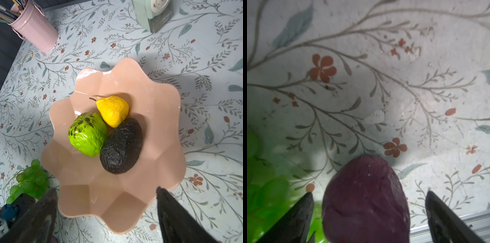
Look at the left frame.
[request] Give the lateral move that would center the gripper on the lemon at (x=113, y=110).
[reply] To be in line with the lemon at (x=113, y=110), the fingertips should slide 0.011 m right.
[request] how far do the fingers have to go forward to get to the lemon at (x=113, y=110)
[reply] Ignoring sideways offset, the lemon at (x=113, y=110) is ahead of the fingertips along the tool axis by 0.146 m.
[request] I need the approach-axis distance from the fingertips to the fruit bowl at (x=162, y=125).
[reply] The forward distance from the fingertips along the gripper's pointing direction to the fruit bowl at (x=162, y=125) is 0.118 m.
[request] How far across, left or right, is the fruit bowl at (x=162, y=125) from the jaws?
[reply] The lateral move that lines the hand up with the fruit bowl at (x=162, y=125) is 0.086 m right.
